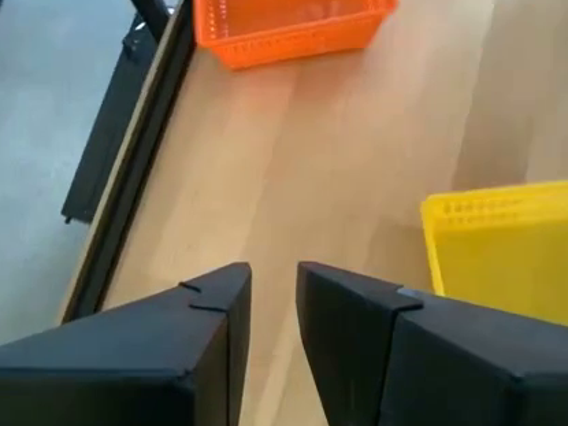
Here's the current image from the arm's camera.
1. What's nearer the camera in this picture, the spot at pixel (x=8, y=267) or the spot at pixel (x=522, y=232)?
The spot at pixel (x=522, y=232).
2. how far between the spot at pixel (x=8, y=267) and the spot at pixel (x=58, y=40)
0.777m.
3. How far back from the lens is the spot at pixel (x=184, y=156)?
0.383m.
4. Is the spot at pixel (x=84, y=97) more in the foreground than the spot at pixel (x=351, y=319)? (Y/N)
N.
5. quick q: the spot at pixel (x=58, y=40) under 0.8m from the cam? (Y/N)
N.
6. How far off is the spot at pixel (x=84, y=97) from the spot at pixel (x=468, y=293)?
1.339m.
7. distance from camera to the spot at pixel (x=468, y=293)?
0.332m.
